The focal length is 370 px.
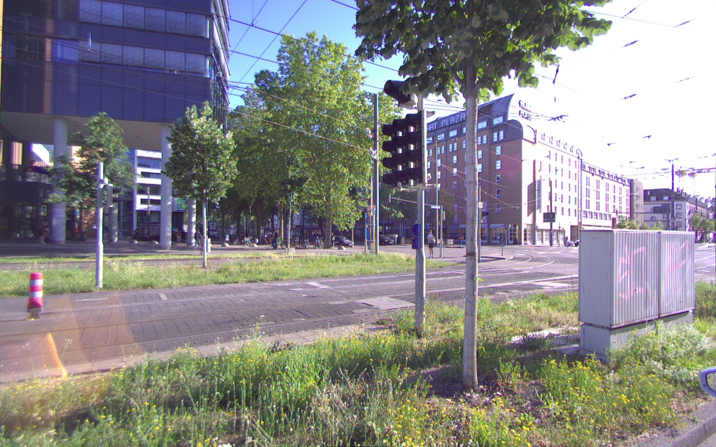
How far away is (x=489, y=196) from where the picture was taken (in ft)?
243

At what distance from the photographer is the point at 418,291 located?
10159 millimetres

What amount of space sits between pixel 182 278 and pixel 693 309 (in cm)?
1265

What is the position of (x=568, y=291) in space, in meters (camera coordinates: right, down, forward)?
(2.72, 0.82, 4.79)

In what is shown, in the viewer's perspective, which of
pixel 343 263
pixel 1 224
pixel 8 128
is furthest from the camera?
pixel 8 128

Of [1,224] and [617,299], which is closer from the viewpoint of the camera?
[617,299]

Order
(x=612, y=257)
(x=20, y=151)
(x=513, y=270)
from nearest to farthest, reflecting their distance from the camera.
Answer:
(x=612, y=257) < (x=513, y=270) < (x=20, y=151)

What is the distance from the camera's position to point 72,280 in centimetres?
1002

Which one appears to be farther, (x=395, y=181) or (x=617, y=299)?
(x=395, y=181)

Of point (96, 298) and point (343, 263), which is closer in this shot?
point (96, 298)

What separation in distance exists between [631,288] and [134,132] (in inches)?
1508

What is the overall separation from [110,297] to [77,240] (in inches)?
1113

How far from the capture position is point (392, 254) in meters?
22.3

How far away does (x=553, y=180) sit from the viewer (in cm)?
7933

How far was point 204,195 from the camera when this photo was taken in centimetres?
1437

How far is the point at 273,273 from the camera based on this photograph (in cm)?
1295

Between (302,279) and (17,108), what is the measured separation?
29.3m

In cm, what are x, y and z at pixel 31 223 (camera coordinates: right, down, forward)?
(-2841, -22, 3169)

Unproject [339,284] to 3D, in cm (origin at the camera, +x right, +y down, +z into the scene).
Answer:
(-65, 175, 1153)

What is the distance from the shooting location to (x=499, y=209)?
72290 millimetres

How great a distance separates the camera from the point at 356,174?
3716cm

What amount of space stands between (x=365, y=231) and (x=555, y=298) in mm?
14054

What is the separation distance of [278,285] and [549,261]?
1707 centimetres
